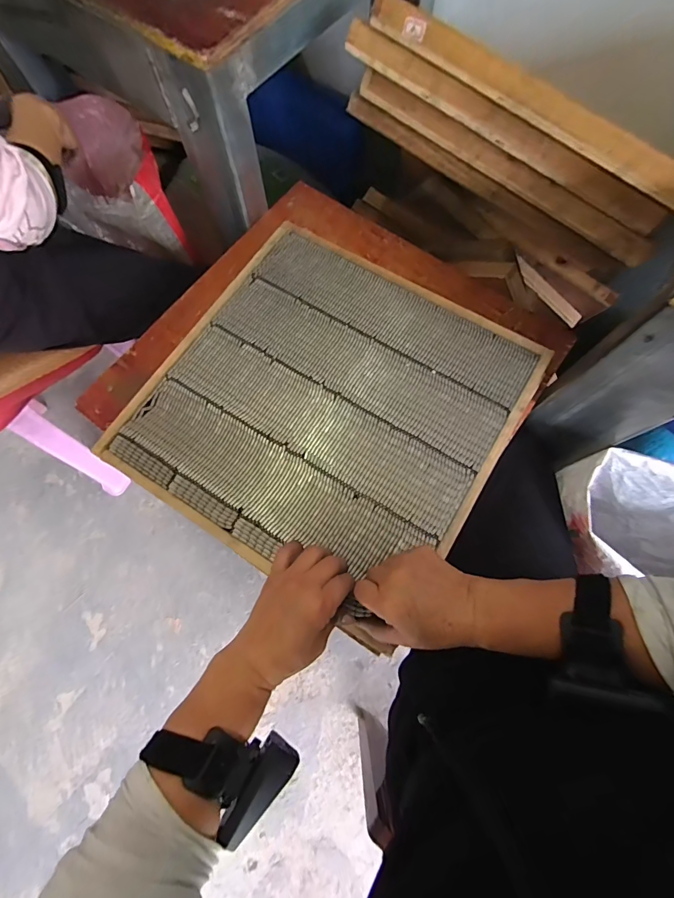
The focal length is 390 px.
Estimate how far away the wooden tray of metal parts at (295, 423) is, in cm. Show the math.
Edges: (179, 342), (471, 510)
True span ≈ 40.1 cm
Span in the image = sqrt((471 - 179)^2 + (510 - 342)^2) = 337 px
Depth = focal length * true span / span in the image = 390 * 40.1 / 337 = 46.4 cm
